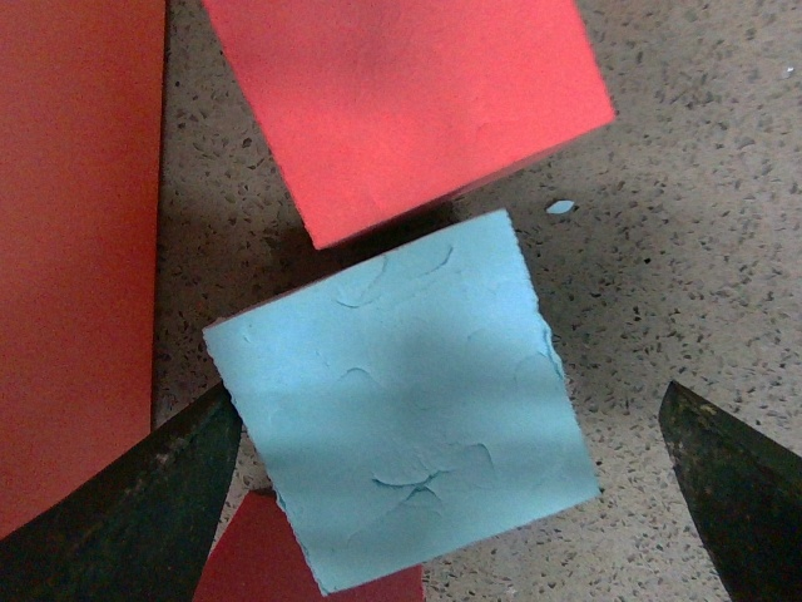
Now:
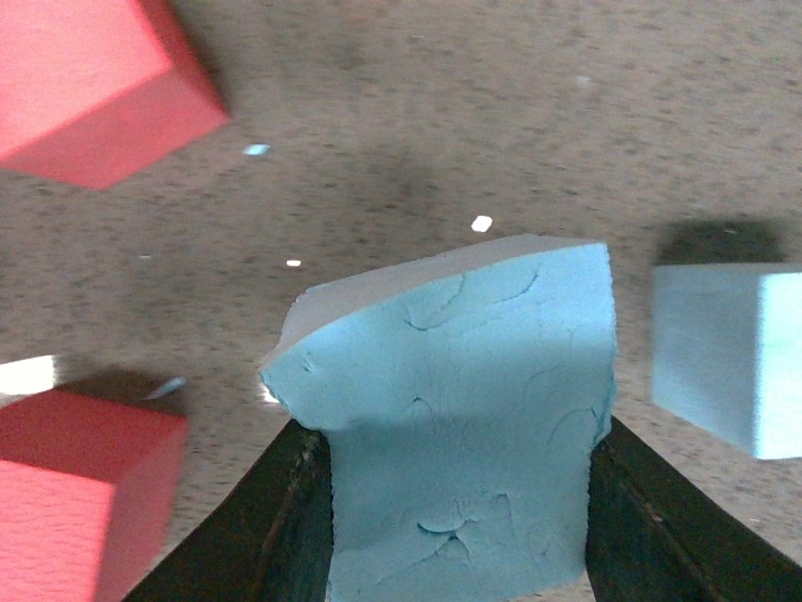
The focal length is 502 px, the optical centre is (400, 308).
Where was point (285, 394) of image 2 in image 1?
moved
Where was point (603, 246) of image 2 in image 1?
moved
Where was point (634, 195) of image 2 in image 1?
out of view
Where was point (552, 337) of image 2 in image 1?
moved
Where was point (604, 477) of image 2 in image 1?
on the gripper
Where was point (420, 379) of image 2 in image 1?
moved
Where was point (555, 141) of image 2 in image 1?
out of view
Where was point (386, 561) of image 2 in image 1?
moved
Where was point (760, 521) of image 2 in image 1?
out of view
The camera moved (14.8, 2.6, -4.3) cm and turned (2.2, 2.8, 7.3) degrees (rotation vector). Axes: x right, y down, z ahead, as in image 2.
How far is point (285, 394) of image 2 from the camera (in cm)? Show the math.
Match in image 1: it moved, so can't triangulate
Estimated depth ≈ 7.9 cm
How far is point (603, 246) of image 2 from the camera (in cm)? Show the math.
Match in image 1: it moved, so can't triangulate
Estimated depth ≈ 7.7 cm
